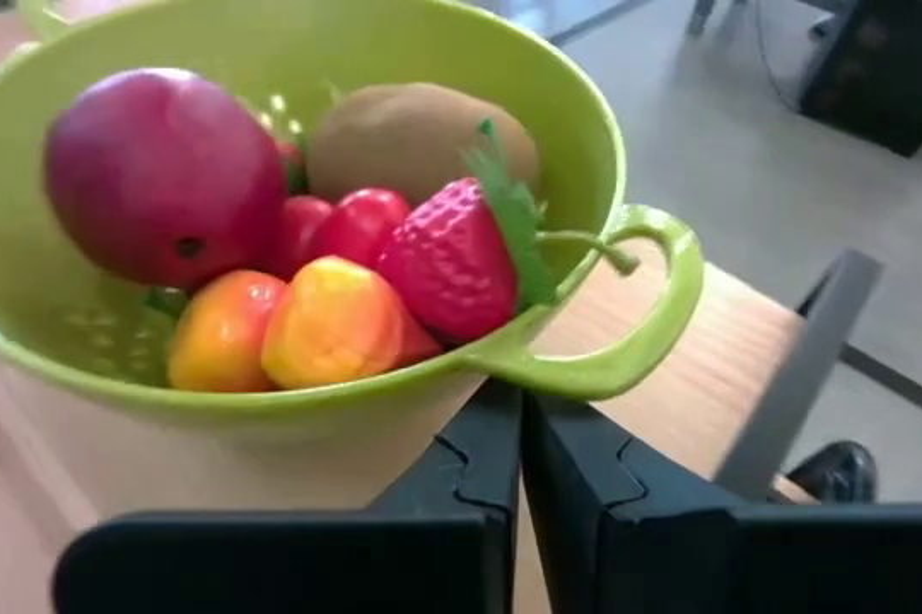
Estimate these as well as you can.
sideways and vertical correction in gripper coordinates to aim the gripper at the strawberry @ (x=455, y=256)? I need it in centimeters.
left 1.5, up 2.3

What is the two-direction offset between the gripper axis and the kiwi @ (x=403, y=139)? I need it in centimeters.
left 3.1, up 4.4

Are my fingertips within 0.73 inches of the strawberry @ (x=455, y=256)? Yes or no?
no

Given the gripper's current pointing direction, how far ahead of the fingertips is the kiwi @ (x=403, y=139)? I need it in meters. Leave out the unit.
0.070

